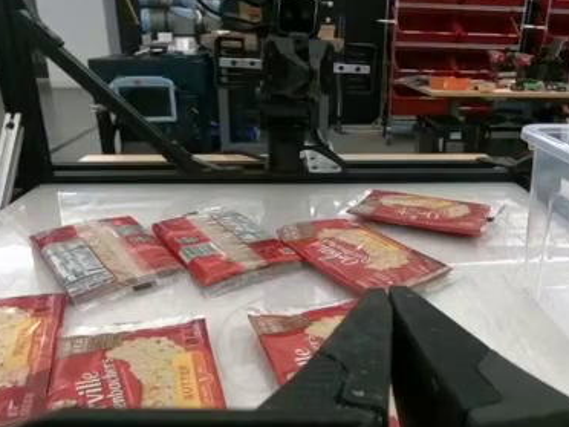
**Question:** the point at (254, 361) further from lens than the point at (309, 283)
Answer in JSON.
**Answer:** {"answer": false}

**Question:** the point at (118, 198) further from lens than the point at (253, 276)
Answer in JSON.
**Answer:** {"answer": true}

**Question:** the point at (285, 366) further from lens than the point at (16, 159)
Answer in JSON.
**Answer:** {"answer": false}

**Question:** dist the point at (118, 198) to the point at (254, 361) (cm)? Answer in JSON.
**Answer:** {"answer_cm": 40.0}

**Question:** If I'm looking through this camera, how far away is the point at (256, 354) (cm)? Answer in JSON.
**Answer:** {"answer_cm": 35.8}

